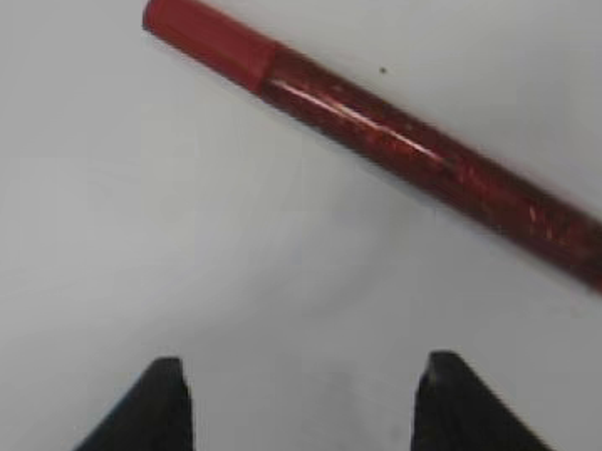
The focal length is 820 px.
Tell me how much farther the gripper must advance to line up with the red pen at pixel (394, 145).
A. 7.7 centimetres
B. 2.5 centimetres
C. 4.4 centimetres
A
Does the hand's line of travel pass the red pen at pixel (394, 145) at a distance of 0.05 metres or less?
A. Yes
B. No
A
